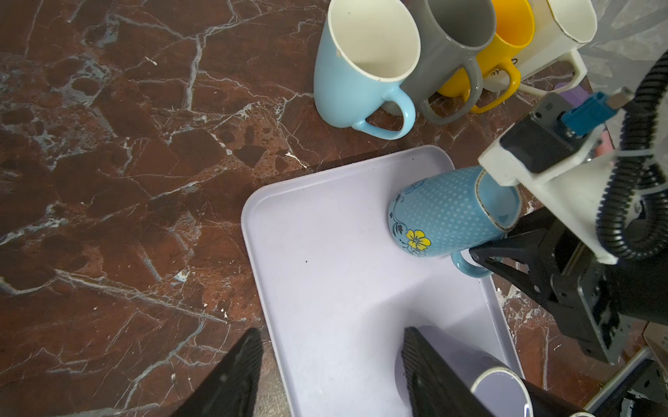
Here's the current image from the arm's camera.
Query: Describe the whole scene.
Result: A pale tray sits on a brown, veined surface, with a patterned blue mug lying on its side in it and a purple mug near the bottom edge. More mugs in light blue, grey, yellow and white stand in a row beyond the tray. Black gripper fingers show at the bottom, and another robot arm with a black gripper reaches in from the right.
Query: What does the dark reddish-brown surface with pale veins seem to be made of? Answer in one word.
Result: Marble
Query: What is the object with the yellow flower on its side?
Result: It is a blue patterned mug.
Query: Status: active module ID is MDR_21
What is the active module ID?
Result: The active module ID is MDR_21.
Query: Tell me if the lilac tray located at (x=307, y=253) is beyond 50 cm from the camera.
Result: No
